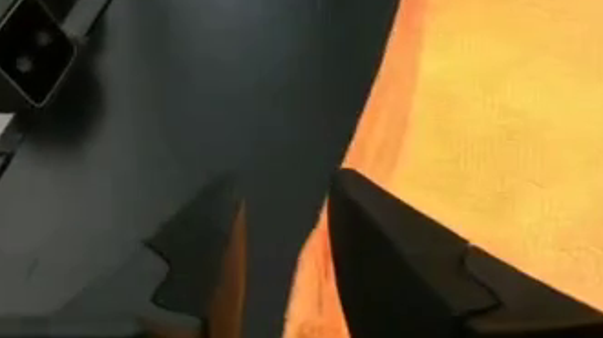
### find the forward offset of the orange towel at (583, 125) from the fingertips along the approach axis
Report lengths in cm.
approx. 7 centimetres

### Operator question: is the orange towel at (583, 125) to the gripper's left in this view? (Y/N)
N

